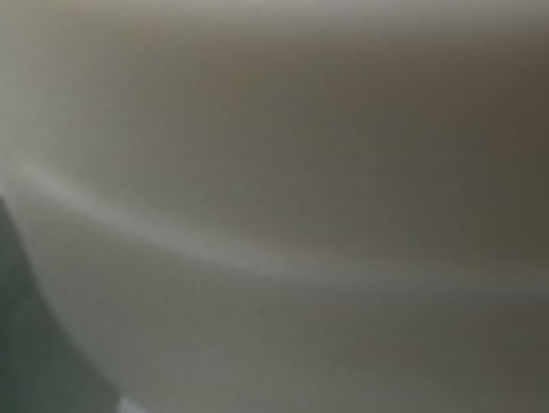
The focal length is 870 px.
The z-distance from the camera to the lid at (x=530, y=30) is 0.043 m.
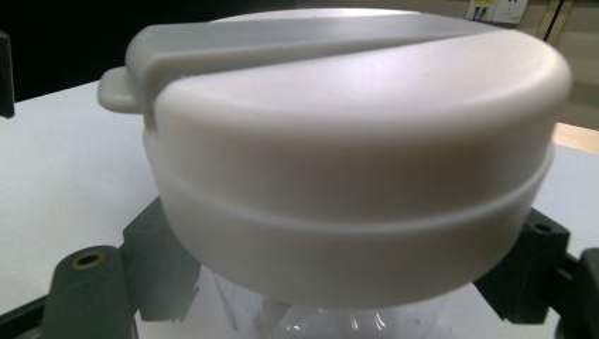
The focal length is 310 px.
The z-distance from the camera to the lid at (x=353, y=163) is 0.044 m.
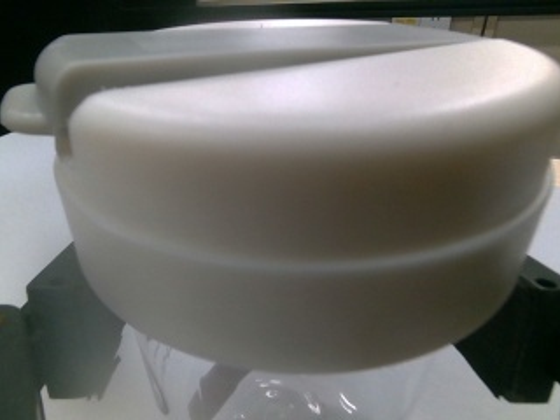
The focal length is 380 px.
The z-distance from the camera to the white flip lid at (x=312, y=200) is 0.046 m.
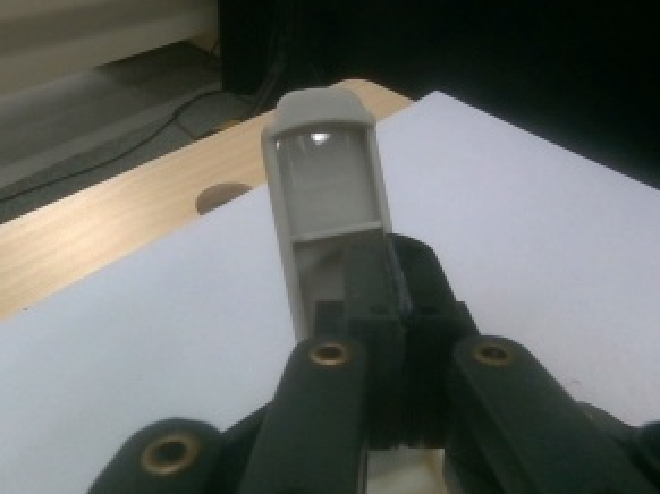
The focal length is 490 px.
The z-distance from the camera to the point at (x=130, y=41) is 1.434 m.
